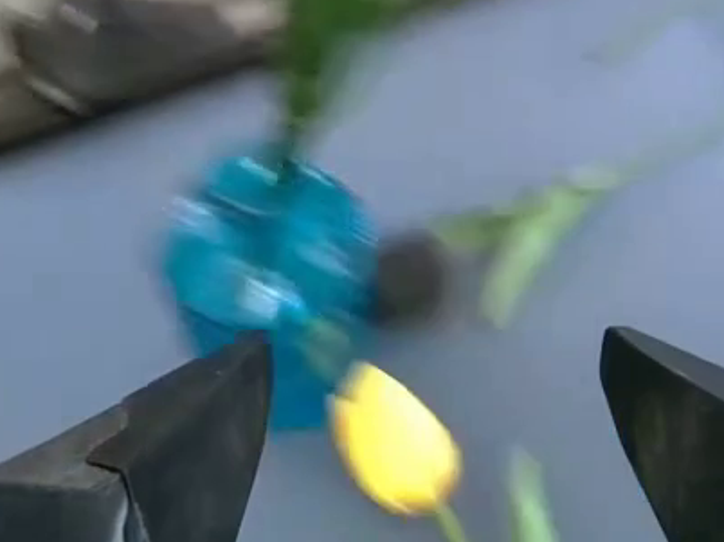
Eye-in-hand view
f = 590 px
The lateral shift required before the jaws line up with the green stem at (447, 521) is 12 mm to the right.
Along the gripper's pointing direction, the green stem at (447, 521) lies ahead of the fingertips by 65 mm.
Going by the hand-eye camera, the hand must shift toward the green stem at (447, 521) down.
